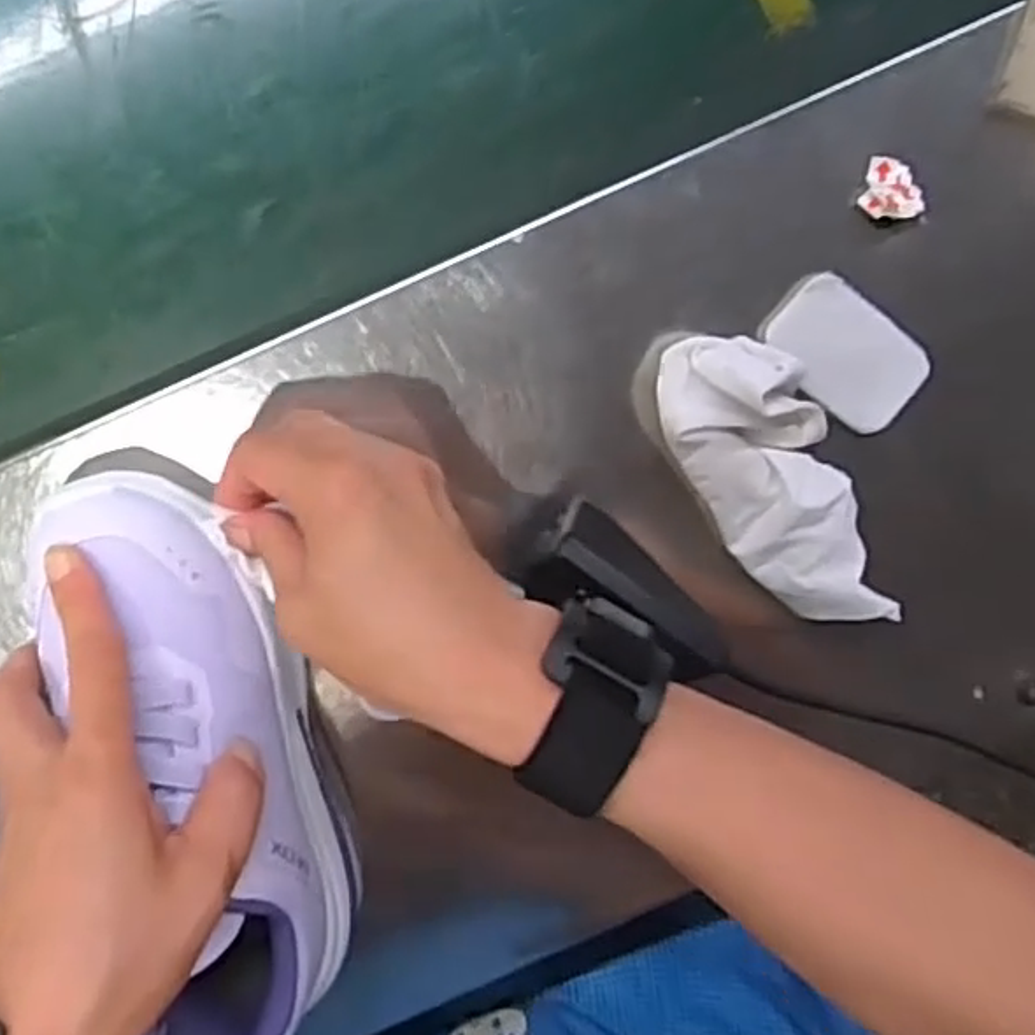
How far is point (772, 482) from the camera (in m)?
0.35
